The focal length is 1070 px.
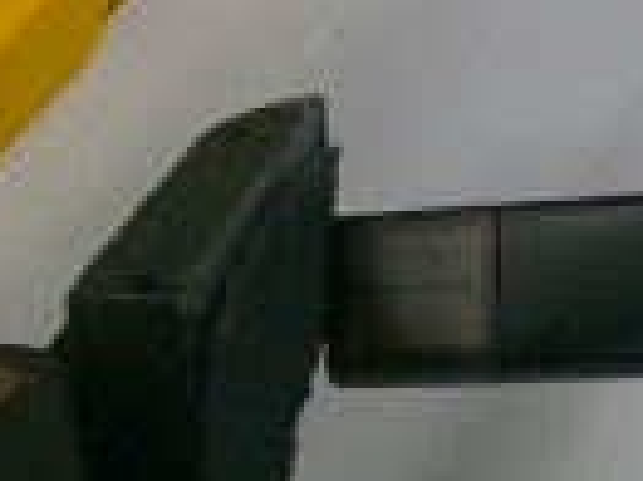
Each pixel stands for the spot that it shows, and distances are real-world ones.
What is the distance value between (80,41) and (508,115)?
0.278 feet

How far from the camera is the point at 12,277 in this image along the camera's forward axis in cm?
20.6

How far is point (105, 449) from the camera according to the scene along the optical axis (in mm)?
74

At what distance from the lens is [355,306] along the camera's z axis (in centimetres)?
9.2

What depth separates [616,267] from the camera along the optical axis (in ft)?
0.28

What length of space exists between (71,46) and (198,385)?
0.519 ft

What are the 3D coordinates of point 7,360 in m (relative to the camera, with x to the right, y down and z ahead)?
(-0.018, 0.007, 0.071)

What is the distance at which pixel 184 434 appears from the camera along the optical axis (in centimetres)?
7.2

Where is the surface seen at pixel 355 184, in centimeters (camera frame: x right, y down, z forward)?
(0.7, -1.1, 20.9)

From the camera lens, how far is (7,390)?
69 millimetres

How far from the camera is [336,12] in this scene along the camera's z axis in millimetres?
227

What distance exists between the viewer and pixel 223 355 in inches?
2.85

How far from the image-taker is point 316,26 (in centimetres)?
22.6

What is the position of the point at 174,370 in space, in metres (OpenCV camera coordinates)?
(-0.008, 0.008, 0.070)

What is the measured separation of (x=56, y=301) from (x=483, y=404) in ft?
0.25
